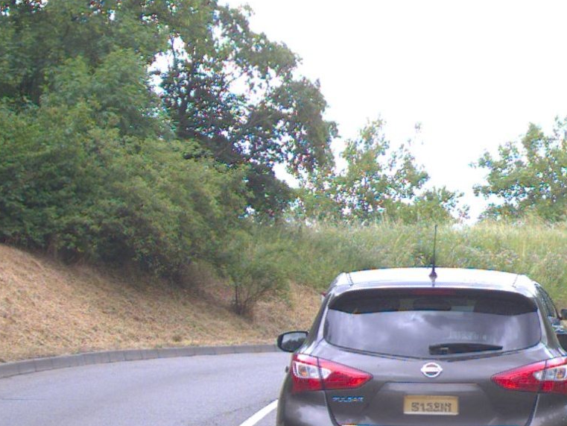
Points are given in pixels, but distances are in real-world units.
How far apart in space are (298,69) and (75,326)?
1971 centimetres

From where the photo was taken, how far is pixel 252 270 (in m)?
51.9

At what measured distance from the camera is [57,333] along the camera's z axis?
41478 millimetres

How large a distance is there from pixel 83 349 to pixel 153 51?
49.9ft

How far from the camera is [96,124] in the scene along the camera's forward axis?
159 ft

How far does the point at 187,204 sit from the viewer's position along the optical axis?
4869cm

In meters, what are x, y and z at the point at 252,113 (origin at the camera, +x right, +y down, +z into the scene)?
(-0.73, -2.36, 61.05)

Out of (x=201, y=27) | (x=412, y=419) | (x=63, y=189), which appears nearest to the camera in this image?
(x=412, y=419)

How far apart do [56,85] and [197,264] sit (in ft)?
19.5

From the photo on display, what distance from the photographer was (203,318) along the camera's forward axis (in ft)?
162

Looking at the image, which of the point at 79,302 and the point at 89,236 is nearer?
the point at 79,302

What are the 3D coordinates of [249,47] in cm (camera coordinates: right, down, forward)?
(-71, -354, 5527)

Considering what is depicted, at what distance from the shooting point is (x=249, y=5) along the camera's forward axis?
2356 inches

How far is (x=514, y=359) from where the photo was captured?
44.8 ft

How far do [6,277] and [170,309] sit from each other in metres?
5.86

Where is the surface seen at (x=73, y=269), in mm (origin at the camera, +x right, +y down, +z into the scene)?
(-3876, 1046, 47390)

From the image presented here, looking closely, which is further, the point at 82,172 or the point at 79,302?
the point at 82,172

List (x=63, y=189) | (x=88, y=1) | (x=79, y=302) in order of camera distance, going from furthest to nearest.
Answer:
1. (x=88, y=1)
2. (x=63, y=189)
3. (x=79, y=302)

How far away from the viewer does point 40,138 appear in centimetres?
4774

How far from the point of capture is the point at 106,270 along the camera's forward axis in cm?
4859

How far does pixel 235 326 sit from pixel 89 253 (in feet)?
11.3

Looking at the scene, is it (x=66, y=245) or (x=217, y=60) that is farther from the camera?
(x=217, y=60)

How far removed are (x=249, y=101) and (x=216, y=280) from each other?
31.3ft
